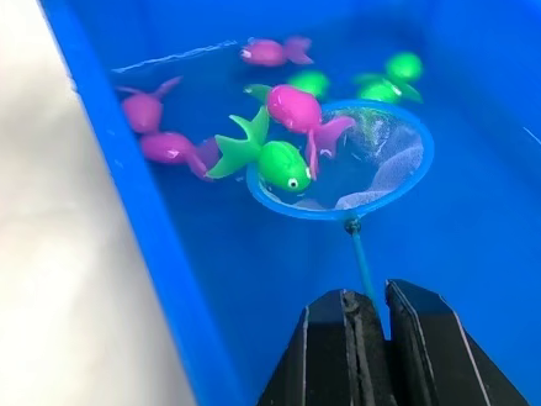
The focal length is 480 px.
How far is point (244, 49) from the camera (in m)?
0.241
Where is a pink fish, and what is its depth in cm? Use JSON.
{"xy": [295, 106], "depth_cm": 19.1}
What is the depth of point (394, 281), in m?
0.088
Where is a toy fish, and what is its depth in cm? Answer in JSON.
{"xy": [281, 163], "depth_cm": 18.1}
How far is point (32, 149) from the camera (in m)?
0.223
